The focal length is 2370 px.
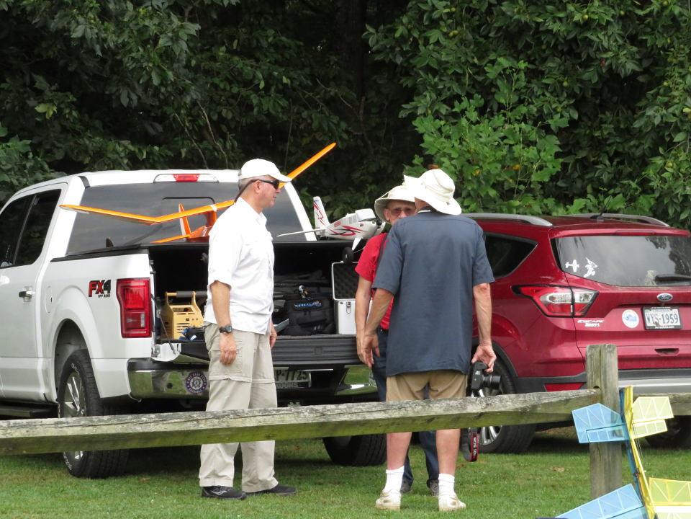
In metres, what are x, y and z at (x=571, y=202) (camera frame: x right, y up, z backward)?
(2.51, 0.63, -26.23)

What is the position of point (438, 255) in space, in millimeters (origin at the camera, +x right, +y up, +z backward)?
(481, 20, -12219)

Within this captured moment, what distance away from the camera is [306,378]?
1444cm

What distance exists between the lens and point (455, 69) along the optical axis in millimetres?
25750

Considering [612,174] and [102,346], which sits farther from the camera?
[612,174]

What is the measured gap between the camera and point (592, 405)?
9945 millimetres

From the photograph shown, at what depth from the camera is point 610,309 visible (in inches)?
633

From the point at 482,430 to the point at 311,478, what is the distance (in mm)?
2330

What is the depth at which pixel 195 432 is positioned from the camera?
8937 millimetres

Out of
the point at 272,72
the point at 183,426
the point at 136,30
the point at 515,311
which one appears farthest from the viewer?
the point at 272,72

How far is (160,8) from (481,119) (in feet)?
11.6

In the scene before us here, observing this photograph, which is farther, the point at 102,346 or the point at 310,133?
the point at 310,133

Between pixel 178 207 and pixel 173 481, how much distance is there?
2443 mm

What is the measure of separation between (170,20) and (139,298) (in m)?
10.9

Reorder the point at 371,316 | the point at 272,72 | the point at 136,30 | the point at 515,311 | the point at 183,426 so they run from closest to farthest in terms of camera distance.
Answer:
1. the point at 183,426
2. the point at 371,316
3. the point at 515,311
4. the point at 136,30
5. the point at 272,72

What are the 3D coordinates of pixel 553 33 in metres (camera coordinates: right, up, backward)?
(2.20, 2.39, -25.06)

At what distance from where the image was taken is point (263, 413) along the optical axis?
29.9ft

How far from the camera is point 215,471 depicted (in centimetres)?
1305

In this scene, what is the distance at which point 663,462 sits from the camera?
54.5ft

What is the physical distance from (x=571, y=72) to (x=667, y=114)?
5.93 feet

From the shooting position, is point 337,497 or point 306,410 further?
point 337,497

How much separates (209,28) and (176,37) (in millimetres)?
6571

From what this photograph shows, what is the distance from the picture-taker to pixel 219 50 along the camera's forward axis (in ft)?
96.3
